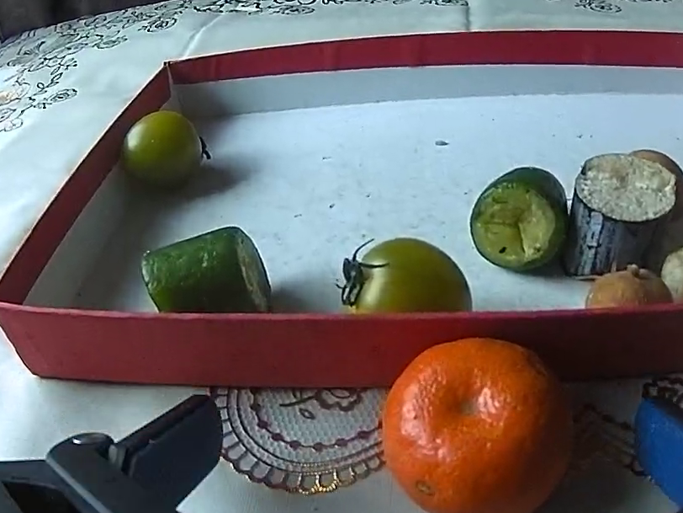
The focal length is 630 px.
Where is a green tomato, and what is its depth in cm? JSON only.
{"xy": [398, 275], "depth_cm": 16.4}
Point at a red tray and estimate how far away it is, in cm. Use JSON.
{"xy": [76, 344], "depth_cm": 16.1}
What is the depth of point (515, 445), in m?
0.125
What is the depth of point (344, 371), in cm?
16.5
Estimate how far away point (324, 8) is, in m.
0.462
